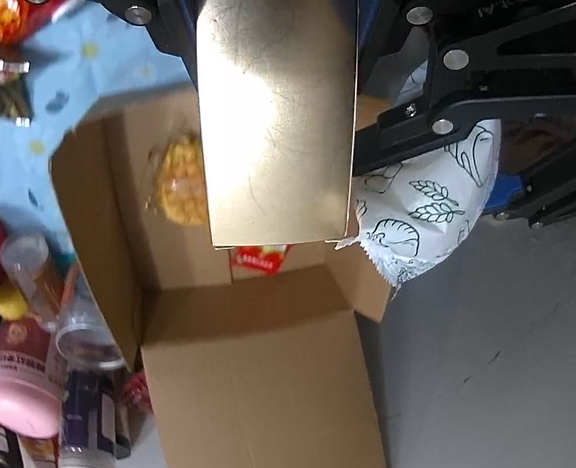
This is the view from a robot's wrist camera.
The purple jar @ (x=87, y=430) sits 10.2 inches from the camera.
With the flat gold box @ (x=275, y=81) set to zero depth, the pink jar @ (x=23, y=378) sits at 7.8 inches.
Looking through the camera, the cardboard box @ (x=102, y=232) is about 10.6 inches away.
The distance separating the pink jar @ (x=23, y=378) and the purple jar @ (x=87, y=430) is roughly 4.1 inches.
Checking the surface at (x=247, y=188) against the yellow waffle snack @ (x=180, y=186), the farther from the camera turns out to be the yellow waffle snack @ (x=180, y=186).
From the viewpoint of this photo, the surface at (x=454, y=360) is 18.4 inches away.
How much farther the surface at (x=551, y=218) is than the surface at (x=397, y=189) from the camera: 1.3 inches.
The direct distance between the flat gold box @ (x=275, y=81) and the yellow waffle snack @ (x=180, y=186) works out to 9.1 inches.
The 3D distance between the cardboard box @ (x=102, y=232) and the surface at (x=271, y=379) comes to 8.4 inches.
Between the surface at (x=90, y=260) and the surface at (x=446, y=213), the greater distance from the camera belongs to the surface at (x=90, y=260).
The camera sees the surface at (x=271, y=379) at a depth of 13.4 inches.
